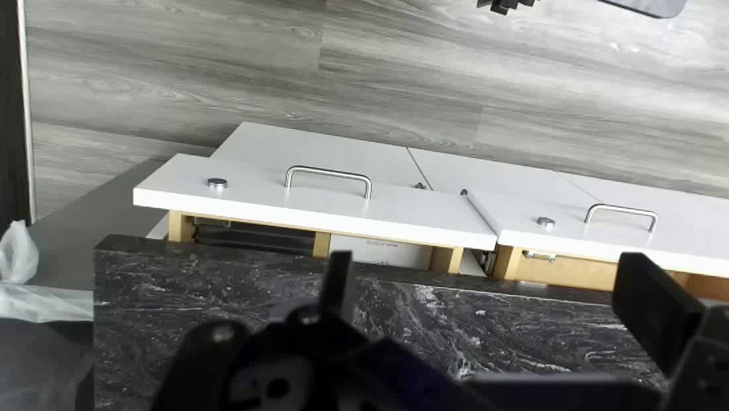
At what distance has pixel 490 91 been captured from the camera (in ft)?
4.198

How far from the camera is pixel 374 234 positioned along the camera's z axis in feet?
1.815

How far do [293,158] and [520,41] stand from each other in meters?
0.733

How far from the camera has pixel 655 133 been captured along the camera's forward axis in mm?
1330

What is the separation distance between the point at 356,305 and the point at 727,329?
45.0 cm

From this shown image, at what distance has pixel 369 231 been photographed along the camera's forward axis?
1.809ft

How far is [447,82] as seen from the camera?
4.156 feet

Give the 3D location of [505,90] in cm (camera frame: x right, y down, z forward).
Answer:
(37.5, -30.5, 127.9)

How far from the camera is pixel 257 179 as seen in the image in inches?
24.21

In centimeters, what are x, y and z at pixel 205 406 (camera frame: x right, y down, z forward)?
(-2.8, 3.5, 8.7)

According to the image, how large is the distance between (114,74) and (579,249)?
45.80 inches

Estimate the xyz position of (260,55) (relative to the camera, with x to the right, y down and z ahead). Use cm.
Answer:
(-25.7, -37.3, 123.4)

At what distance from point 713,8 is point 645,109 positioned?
0.949 ft

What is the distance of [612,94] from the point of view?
1.291m

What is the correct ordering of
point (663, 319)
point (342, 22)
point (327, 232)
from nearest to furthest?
point (663, 319)
point (327, 232)
point (342, 22)

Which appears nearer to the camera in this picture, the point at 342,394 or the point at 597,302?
the point at 342,394

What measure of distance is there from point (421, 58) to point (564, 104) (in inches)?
16.22

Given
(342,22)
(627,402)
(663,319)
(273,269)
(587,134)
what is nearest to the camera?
(627,402)

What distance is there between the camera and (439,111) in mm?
1292

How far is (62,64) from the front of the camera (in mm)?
1232

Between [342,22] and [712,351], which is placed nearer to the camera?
[712,351]

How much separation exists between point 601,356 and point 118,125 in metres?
1.219

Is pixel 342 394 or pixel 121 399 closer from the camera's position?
pixel 342 394
